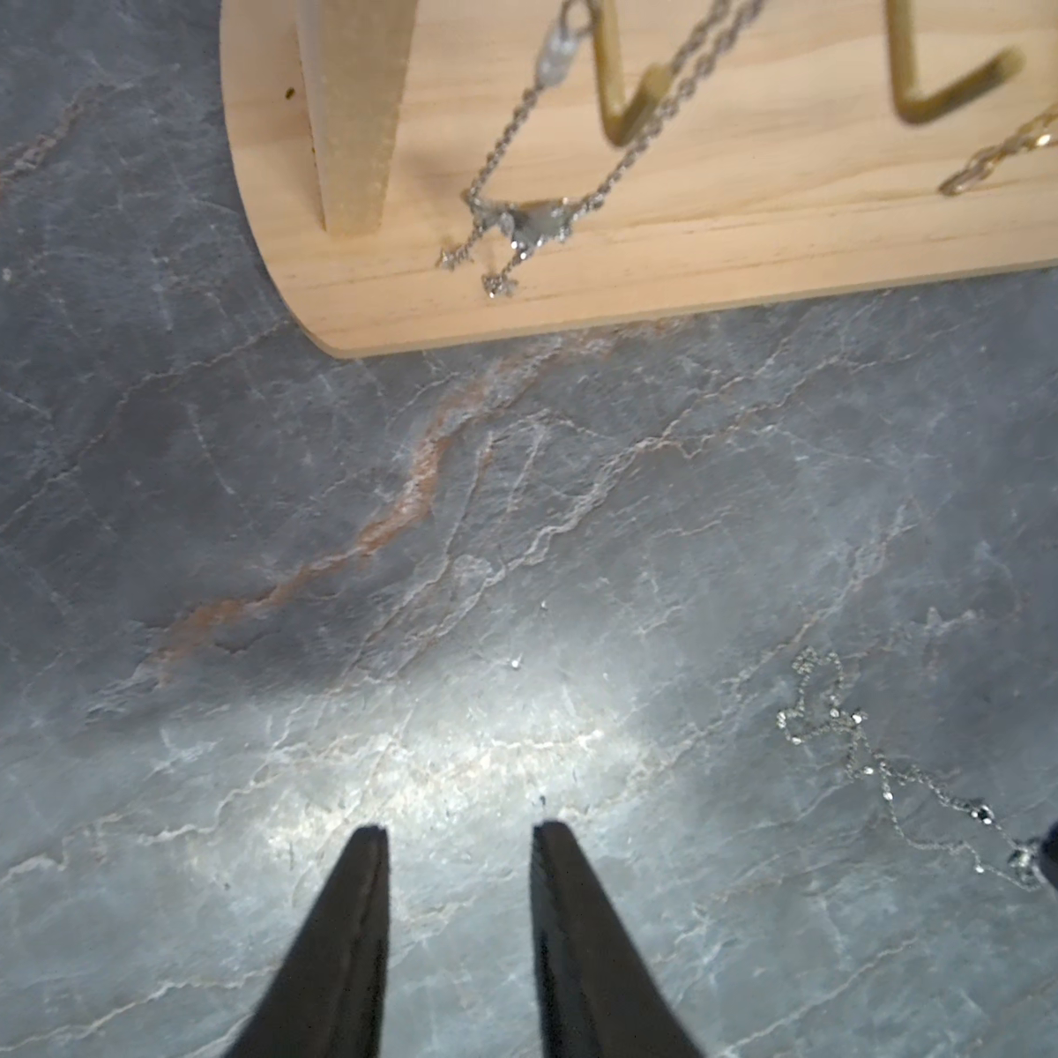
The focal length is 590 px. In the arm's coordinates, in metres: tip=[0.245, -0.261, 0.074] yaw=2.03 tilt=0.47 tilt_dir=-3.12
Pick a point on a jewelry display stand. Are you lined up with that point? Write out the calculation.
Jewelry display stand: at (779, 200)
Where the gripper would land: (402, 718)
Offset right in the picture ~ 0.096 m
Offset up in the picture ~ 0.123 m
Picture right, in the arm's axes = (cos(yaw), sin(yaw)) = (cos(2.03), sin(2.03)) = (-0.443, 0.896)
Picture up, in the arm's axes = (-sin(yaw), cos(yaw)) = (-0.896, -0.443)
Move = offset right * picture right + offset up * picture up = 0.096 * (-0.443, 0.896) + 0.123 * (-0.896, -0.443) = (-0.153, 0.032) m
Target = tip + move = (0.245, -0.261) + (-0.153, 0.032) = (0.092, -0.229) m
Distance to move = sqrt((-0.153)**2 + 0.032**2) = 0.156 m
Lined up (within 0.02 m)? 0.156 >= 0.02, so no
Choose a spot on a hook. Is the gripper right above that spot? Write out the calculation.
Hook: at (920, 108)
Where the gripper would land: (402, 718)
Offset right in the picture ~ 0.137 m
Offset up in the picture ~ 0.149 m
Picture right, in the arm's axes = (cos(yaw), sin(yaw)) = (cos(2.03), sin(2.03)) = (-0.443, 0.896)
Picture up, in the arm's axes = (-sin(yaw), cos(yaw)) = (-0.896, -0.443)
Move = offset right * picture right + offset up * picture up = 0.137 * (-0.443, 0.896) + 0.149 * (-0.896, -0.443) = (-0.194, 0.057) m
Target = tip + move = (0.245, -0.261) + (-0.194, 0.057) = (0.051, -0.204) m
Distance to move = sqrt((-0.194)**2 + 0.057**2) = 0.202 m
Lined up (within 0.02 m)? 0.202 >= 0.02, so no
